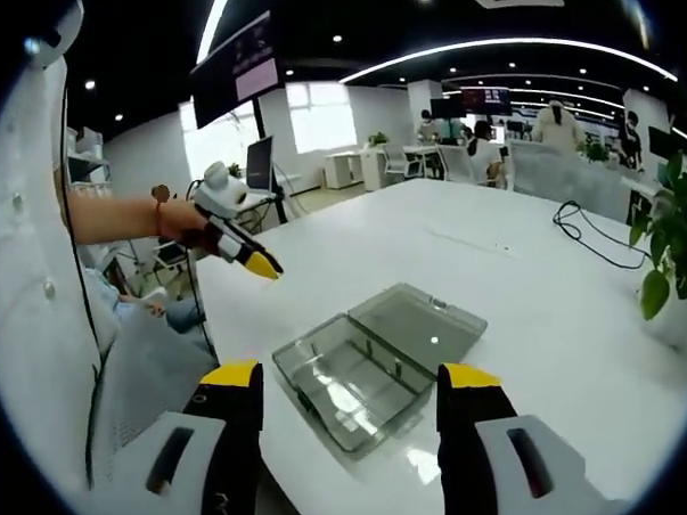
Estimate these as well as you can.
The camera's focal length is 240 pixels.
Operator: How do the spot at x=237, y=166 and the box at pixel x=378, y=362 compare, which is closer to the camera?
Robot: Pretty sure it's the box at pixel x=378, y=362.
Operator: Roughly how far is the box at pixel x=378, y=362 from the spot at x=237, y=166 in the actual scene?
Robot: Around 3.408 m.
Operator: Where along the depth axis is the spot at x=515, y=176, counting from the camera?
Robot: Approximately 1.360 m.
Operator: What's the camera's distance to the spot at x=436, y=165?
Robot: Close to 3.595 m.
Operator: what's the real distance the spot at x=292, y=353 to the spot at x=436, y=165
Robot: Approximately 4.040 m.
